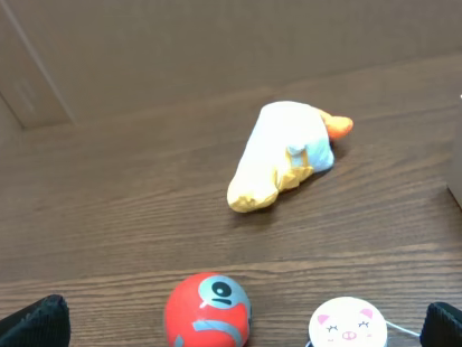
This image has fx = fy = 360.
1. Is the target, the round pig-faced rattle located at 348,324, left or right of where the fingers are?
right
2. How much further along its pointing direction must the tool tip go to reach the level of the red ball, in mm? Roughly is fine.
94 mm
3. Horizontally speaking, is the red ball right of the tool tip?
nope
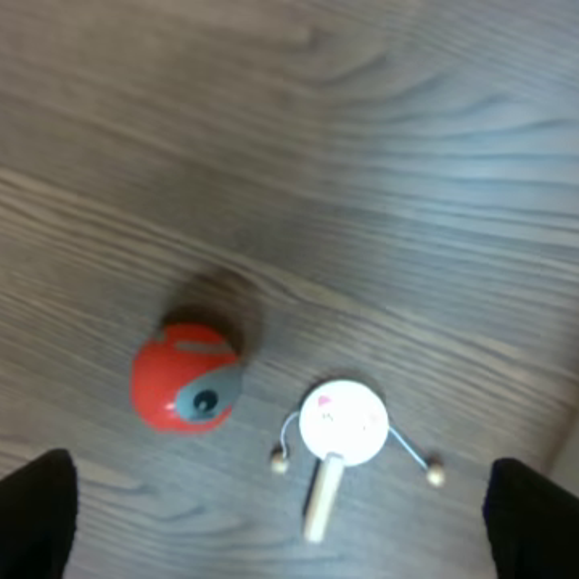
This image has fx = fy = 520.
4. Is the target, the red ball, left or right of where the fingers are?
left
5. How much further along its pointing direction must the tool tip go to reach the level of the red ball, in mm? Roughly is fine.
134 mm
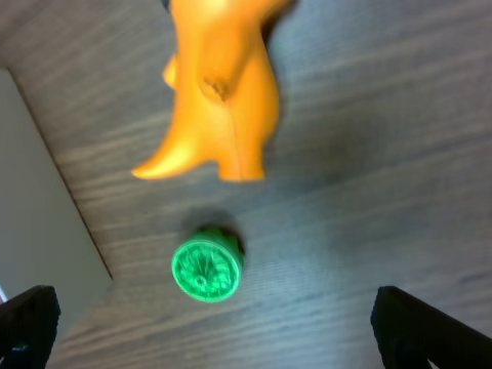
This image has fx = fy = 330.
6. How much further along its pointing direction must the tool tip go to reach the level of the orange dinosaur, in mm? Roughly is fine.
73 mm
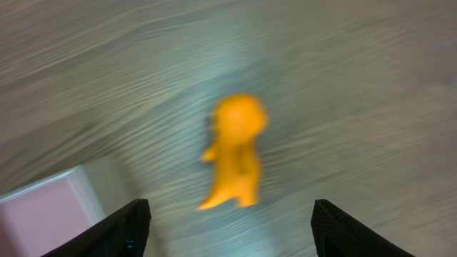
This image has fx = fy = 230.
7. How much further along its pointing direction must the tool tip go to reach the level of the orange dinosaur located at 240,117, in mm? Roughly is fine.
191 mm
